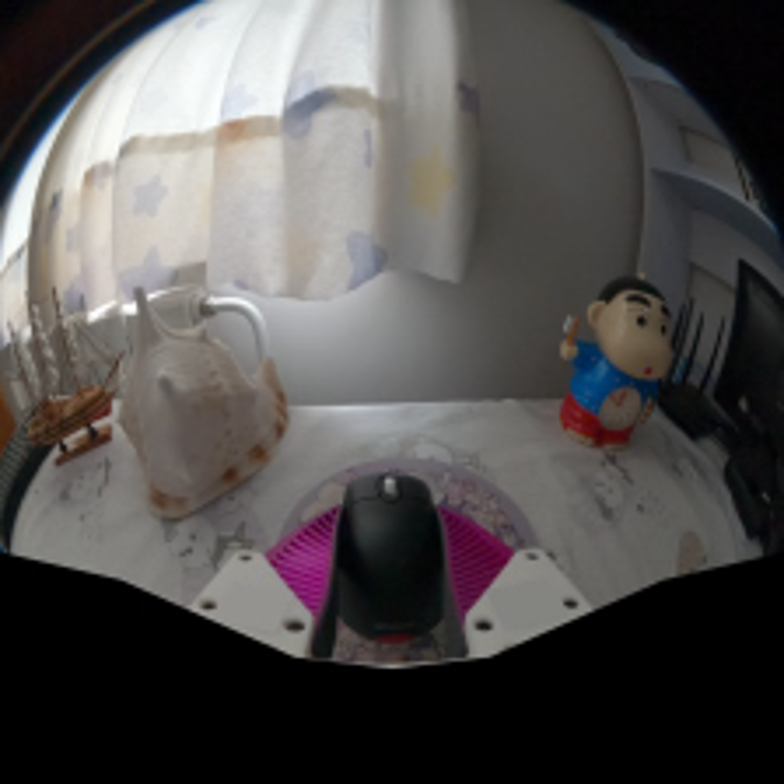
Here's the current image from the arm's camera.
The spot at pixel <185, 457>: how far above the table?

It's 6.2 cm up.

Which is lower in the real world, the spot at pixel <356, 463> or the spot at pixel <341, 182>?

The spot at pixel <356, 463> is lower.

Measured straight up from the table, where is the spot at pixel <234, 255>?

Its height is 17.0 cm.

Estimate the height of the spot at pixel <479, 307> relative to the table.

Its height is 6.3 cm.

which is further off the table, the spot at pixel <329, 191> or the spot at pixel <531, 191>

It's the spot at pixel <531, 191>.

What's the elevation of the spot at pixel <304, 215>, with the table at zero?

It's 22.5 cm up.

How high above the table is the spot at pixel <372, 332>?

It's 0.0 cm up.

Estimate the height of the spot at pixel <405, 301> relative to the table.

Its height is 6.5 cm.

